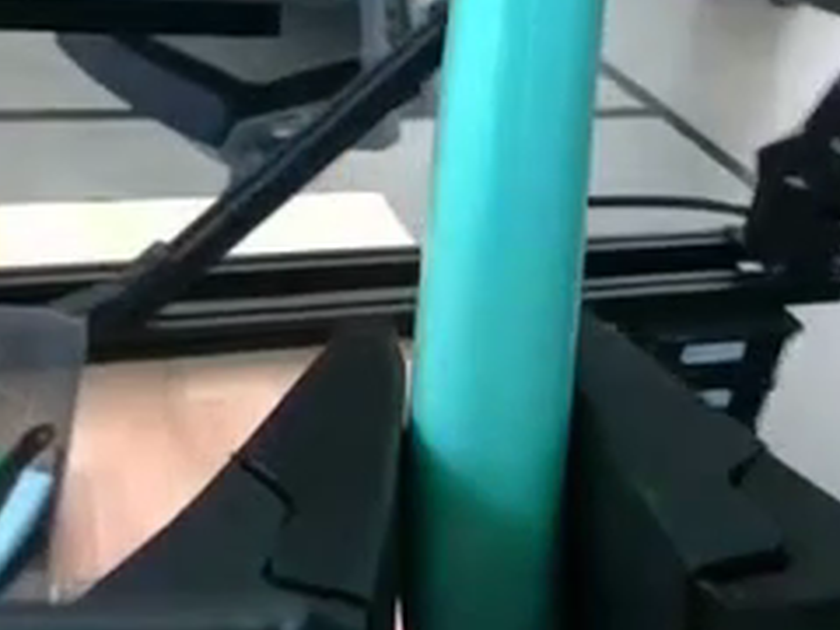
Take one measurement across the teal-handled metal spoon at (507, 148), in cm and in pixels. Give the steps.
Actual size ≈ 1.1 cm
Opposite edges: (436, 145), (590, 152)
Size in pixels = √((590 − 436)² + (152 − 145)²) = 154 px
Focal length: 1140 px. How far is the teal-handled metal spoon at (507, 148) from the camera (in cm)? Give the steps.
Distance = focal length × actual size ÷ size in pixels = 1140 × 1.1 ÷ 154 = 8.1 cm
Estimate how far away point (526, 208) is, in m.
0.079
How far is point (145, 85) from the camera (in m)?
1.843
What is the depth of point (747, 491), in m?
0.070
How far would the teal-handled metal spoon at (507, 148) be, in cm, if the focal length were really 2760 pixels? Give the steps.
Distance = focal length × actual size ÷ size in pixels = 2760 × 1.1 ÷ 154 = 19.7 cm
